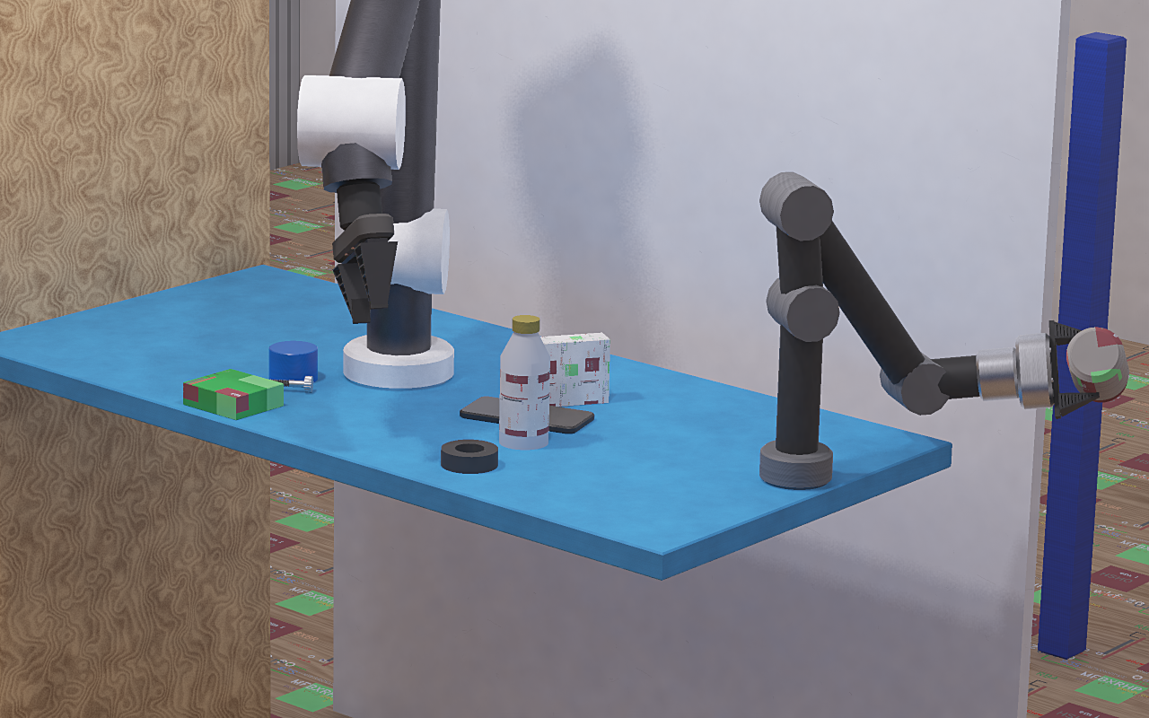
what depth is the bottle at column 524, row 388 at
A: 11.88 m
B: 3.88 m
C: 6.79 m
D: 20.77 m
B: 3.88 m
What's the depth to the spot at pixel column 346, row 359?
A: 4.13 m
B: 7.97 m
A: 4.13 m
Along the optical axis, what's the offset from the spot at pixel column 235, row 412 to the spot at pixel column 259, row 205?
A: 1.08 m
B: 0.62 m
B: 0.62 m
Depth of the box at column 578, row 369 from the viewer?
A: 4.05 m
B: 1.95 m
A: 4.05 m
